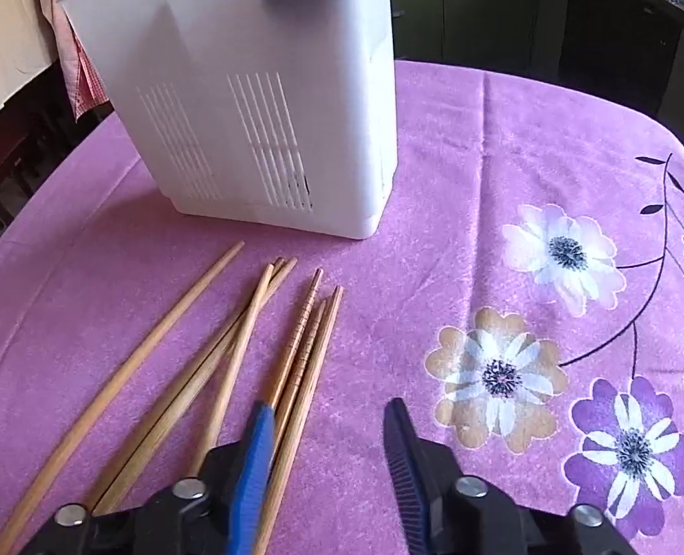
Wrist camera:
(1) Which one is more distant from the lens: the spot at pixel 338,544 or the spot at pixel 160,200?
Solution: the spot at pixel 160,200
(2) how far away is the spot at pixel 201,250 from the camera in this shot
Solution: 8.5 inches
(3) How far does the camera sit from the spot at pixel 90,11?
Solution: 4.6 inches
(4) For the spot at pixel 35,220 and the spot at pixel 529,469, which is farther from the camera?
Solution: the spot at pixel 35,220
(5) I want to know how far the spot at pixel 606,380 is from the camera.
Solution: 5.7 inches
(6) For the log: distance between the spot at pixel 529,469 and the spot at pixel 35,220?
Solution: 15.5 inches
